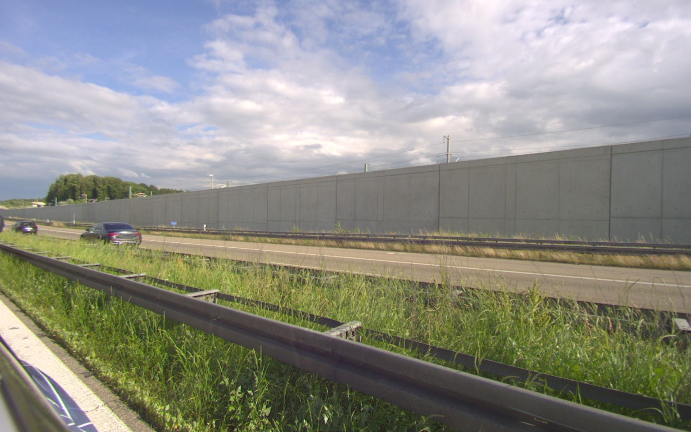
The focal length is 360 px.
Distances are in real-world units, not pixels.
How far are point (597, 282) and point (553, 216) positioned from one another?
522 inches

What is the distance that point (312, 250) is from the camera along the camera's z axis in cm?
2162

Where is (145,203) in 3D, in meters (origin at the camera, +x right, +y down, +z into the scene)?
(-32.67, -1.80, 60.39)

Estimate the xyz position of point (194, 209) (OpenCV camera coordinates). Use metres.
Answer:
(-20.01, -0.68, 49.46)

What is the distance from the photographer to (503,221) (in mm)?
23151

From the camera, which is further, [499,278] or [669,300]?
[499,278]

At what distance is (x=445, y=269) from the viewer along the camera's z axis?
490 inches

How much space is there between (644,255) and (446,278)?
376 inches

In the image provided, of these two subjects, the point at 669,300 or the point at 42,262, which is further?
the point at 42,262

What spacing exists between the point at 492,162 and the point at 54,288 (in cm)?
2346

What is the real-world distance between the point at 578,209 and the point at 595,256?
655cm

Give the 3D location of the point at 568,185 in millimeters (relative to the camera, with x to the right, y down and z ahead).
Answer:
(13276, -1661, 20844)

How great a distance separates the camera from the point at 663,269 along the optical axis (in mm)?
13221

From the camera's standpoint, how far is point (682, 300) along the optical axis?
726 cm

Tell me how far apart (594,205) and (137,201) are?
6515 cm

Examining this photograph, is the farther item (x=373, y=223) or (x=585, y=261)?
(x=373, y=223)

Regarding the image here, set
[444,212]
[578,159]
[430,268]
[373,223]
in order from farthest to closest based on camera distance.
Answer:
[373,223]
[444,212]
[578,159]
[430,268]

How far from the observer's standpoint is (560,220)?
21.1 metres

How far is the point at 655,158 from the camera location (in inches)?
723

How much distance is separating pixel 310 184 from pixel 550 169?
66.9 feet

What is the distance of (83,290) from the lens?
5.76m

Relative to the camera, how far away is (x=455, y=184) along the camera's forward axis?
996 inches

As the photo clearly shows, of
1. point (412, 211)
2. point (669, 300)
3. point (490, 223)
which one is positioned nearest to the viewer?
point (669, 300)
